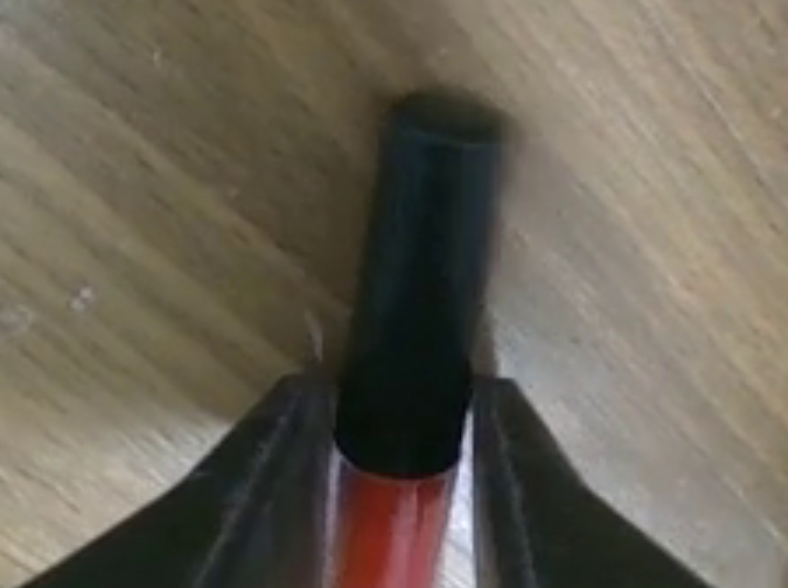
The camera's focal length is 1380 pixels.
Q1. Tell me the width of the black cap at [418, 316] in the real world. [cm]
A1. Approximately 1.2 centimeters

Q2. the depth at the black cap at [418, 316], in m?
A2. Approximately 0.140 meters

